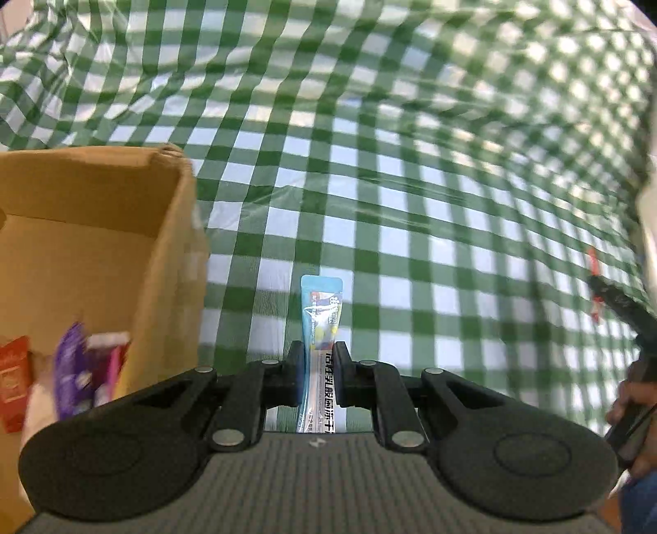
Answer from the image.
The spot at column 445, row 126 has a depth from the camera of 39.7 centimeters.
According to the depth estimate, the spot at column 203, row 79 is 35.1 centimeters from the camera.
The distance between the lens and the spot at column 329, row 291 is 16.9 centimeters.
